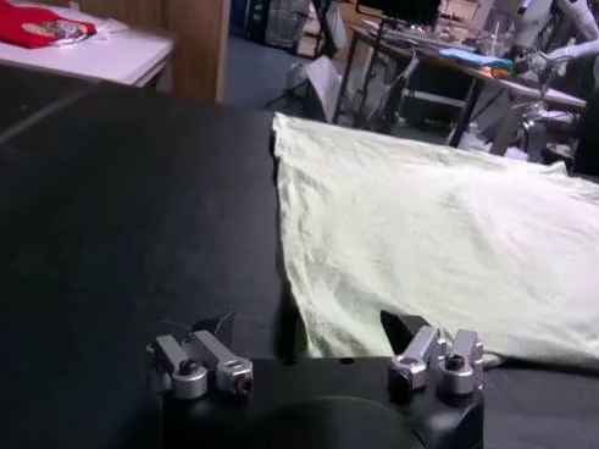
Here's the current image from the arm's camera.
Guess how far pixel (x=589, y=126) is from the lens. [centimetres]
106.7
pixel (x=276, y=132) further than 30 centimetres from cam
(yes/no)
Yes.
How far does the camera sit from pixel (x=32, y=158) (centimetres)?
37.2
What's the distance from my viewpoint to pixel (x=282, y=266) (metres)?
0.318
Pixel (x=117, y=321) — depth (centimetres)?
23.7
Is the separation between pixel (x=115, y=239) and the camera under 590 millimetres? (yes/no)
Yes.
